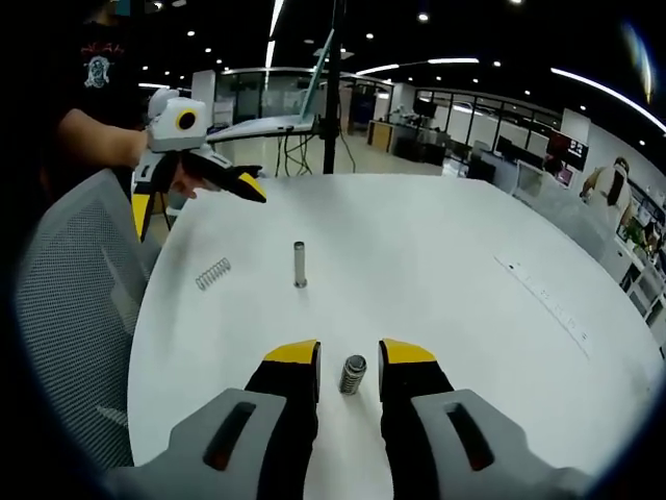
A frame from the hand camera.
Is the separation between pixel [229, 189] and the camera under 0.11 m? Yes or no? No.
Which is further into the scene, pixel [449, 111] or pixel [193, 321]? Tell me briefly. Of pixel [449, 111] and pixel [193, 321], the one sitting further away is pixel [449, 111].
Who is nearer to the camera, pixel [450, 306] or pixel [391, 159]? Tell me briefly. Between pixel [450, 306] and pixel [391, 159], the one closer to the camera is pixel [450, 306].
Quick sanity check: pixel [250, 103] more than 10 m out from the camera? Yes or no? No.
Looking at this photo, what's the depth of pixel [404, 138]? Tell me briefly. Relative to the camera, pixel [404, 138] sits at a depth of 4.65 m.
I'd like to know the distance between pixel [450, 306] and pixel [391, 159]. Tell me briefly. The 3D distance between pixel [450, 306] and pixel [391, 159] comes to 4.88 m.
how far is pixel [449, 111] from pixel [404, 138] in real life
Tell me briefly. The Euclidean distance from pixel [404, 138] to pixel [449, 111] measures 1.98 m.
